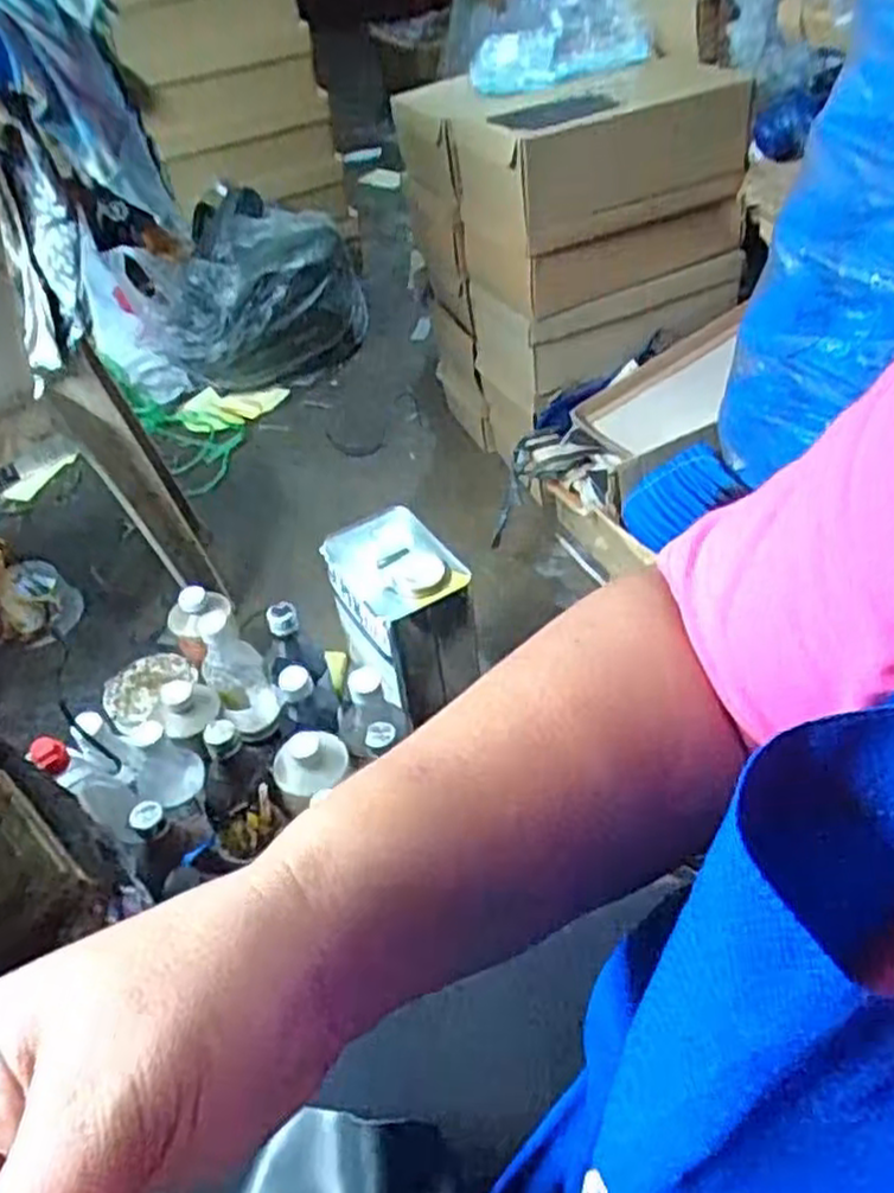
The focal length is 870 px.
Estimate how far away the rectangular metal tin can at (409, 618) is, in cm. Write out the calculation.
Edge pixels: (362, 521), (444, 706)
Actual size: about 22.2 cm
Size in pixels = sqrt((444 - 362)^2 + (706 - 521)^2) = 202 px
Depth = focal length * actual size / size in pixels = 870 * 22.2 / 202 = 95.6 cm
